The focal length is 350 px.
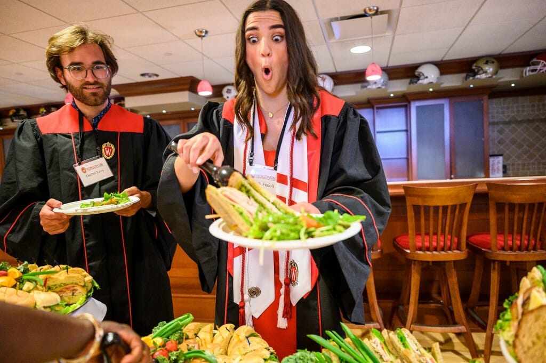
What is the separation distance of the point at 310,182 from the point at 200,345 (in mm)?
614

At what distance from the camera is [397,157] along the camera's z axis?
7445 mm

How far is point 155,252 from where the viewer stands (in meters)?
1.76

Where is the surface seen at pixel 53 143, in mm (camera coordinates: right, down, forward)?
(-1065, -183, 1706)

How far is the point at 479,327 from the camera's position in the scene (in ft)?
9.43

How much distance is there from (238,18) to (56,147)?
3015 millimetres

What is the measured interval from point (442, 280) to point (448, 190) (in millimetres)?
891

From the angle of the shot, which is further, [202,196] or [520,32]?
[520,32]

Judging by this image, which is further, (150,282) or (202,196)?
(150,282)

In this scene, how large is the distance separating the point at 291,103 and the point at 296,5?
313 cm

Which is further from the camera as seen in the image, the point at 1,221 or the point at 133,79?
the point at 133,79

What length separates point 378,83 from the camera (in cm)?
650

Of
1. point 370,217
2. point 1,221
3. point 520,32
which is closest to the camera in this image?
point 370,217

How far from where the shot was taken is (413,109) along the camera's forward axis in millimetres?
7016

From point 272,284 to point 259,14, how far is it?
2.99ft

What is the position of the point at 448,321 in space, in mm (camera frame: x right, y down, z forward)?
(1468, 1172, 2943)

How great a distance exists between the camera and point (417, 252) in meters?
2.56

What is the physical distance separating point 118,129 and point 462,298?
308 centimetres

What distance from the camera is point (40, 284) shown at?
3.94 ft

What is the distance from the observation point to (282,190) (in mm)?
1202

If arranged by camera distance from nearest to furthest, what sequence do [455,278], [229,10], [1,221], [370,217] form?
[370,217] < [1,221] < [455,278] < [229,10]

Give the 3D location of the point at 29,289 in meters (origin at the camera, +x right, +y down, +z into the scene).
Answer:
(-0.81, 0.36, 1.17)

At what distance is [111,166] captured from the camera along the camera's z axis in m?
1.75
